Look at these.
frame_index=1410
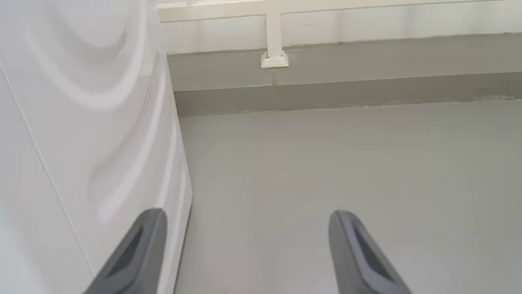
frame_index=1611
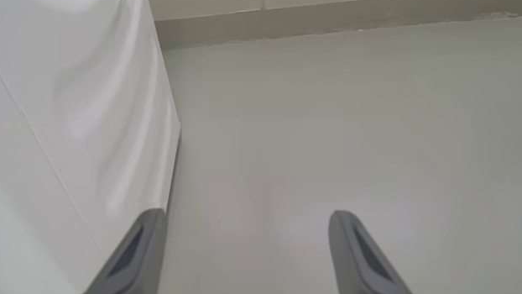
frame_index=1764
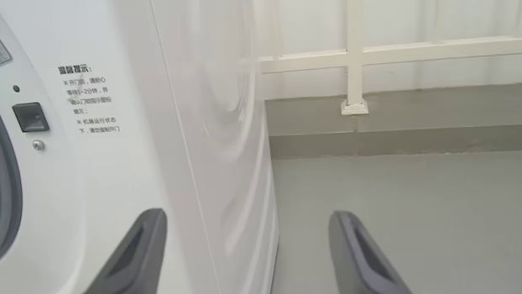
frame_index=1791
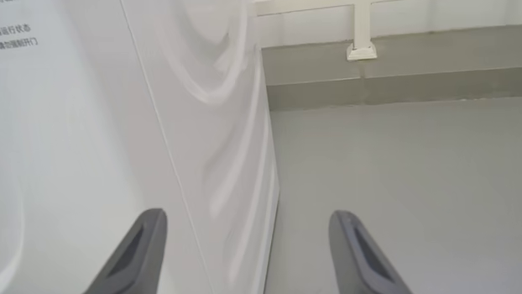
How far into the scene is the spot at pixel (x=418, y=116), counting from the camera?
95.4 centimeters
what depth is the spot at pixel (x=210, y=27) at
39.3 centimeters
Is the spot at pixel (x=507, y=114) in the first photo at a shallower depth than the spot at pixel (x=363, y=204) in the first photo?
No
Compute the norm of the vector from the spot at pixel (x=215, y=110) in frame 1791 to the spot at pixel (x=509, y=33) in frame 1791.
99.7 centimeters
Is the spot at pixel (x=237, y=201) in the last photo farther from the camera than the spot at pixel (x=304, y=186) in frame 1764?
No
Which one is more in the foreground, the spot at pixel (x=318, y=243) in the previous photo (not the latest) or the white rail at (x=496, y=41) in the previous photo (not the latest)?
The spot at pixel (x=318, y=243) in the previous photo (not the latest)
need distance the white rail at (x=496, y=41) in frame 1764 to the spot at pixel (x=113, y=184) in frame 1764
108.7 centimeters
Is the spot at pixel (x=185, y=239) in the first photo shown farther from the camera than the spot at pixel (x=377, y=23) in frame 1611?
No
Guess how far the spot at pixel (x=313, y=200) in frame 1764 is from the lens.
96.4 centimeters
